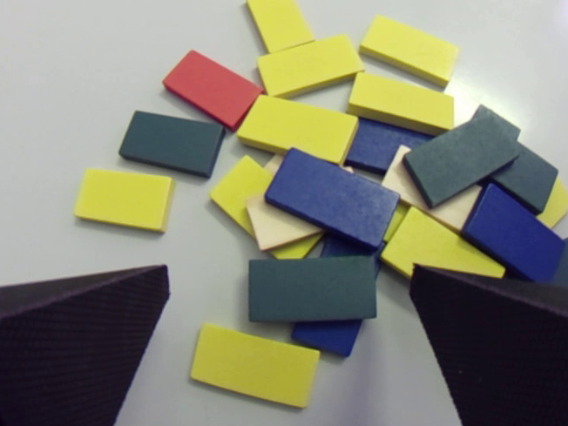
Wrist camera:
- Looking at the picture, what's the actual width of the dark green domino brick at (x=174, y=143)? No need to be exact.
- ~2 centimeters
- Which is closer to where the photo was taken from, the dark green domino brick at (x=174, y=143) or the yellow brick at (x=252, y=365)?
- the yellow brick
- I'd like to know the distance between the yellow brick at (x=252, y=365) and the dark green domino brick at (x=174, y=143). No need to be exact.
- ~9 centimeters
